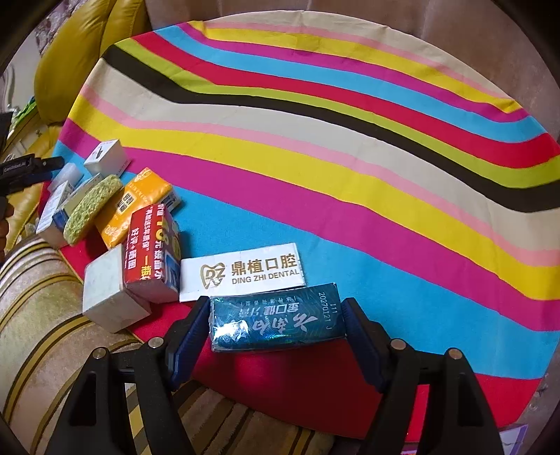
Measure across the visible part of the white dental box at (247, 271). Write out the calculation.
Real size ~ 7.9 cm
Edge pixels: (179, 282), (301, 263)
Apparent size = sqrt((301 - 179)**2 + (282 - 263)**2) = 123 px
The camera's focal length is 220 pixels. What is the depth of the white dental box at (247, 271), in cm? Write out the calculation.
Depth = focal length * real size / apparent size = 220 * 7.9 / 123 = 14.1 cm
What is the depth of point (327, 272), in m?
0.147
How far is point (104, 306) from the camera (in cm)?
9.8
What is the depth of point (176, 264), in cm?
13.3
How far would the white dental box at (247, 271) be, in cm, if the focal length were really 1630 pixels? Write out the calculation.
Depth = focal length * real size / apparent size = 1630 * 7.9 / 123 = 104.7 cm
